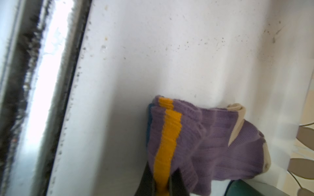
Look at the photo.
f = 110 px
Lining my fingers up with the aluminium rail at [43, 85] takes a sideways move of 6 centimetres to the left.
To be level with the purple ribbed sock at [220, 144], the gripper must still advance 3 centimetres.
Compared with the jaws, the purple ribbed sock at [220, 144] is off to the right.
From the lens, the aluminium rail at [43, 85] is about 6 centimetres away.
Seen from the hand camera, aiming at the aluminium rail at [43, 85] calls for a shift up.
